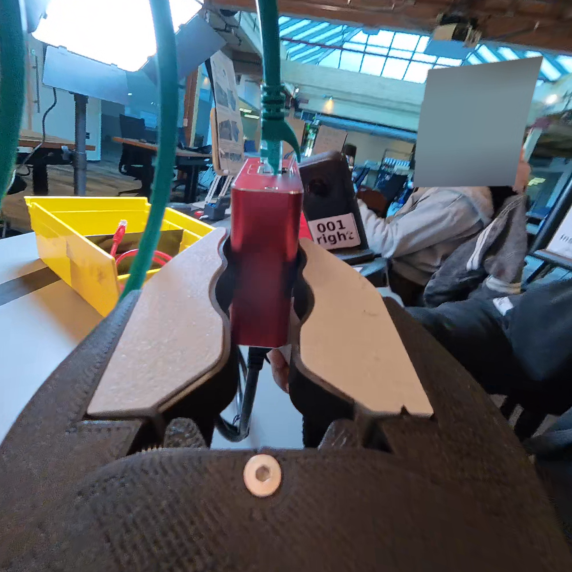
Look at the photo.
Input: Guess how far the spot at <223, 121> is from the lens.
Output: about 1103 mm
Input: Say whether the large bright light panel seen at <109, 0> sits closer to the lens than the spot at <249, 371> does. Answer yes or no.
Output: no
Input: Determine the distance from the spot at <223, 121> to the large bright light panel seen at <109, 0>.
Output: about 647 mm
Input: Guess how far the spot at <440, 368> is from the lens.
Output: about 77 mm
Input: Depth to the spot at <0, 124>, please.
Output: about 65 mm
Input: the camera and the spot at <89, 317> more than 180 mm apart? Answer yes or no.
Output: yes
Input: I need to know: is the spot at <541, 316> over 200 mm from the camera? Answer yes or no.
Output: yes
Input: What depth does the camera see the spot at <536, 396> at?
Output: about 381 mm
